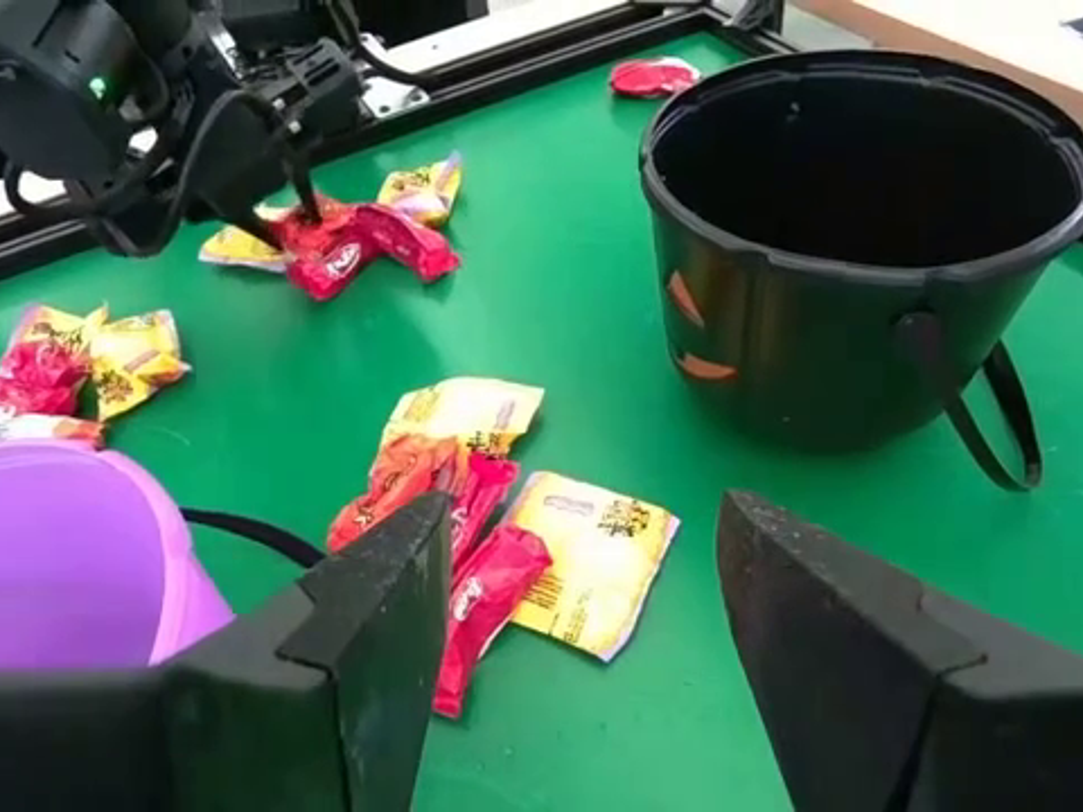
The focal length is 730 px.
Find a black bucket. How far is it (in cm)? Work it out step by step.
Location: (874, 183)
Edge pixels: (818, 450), (894, 51)
Span in the image = √((894 − 818)² + (450 − 51)²) = 406 px
Physical span ≈ 19.7 cm
Distance = focal length × physical span / span in the image = 730 × 19.7 / 406 = 35.4 cm
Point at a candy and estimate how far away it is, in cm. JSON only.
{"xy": [608, 531], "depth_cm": 34.4}
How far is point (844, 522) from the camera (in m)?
0.338
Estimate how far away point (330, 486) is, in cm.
39.5
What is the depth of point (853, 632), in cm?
7.0
